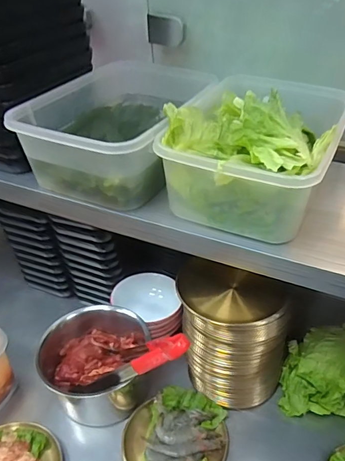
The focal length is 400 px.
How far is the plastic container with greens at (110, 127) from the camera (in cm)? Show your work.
Edges: (4, 126), (215, 79)
Real size ≈ 35.3 cm
Size in pixels = √((215 − 4)² + (126 − 79)²) = 216 px
Distance = focal length × real size / size in pixels = 400 × 35.3 / 216 = 65.4 cm
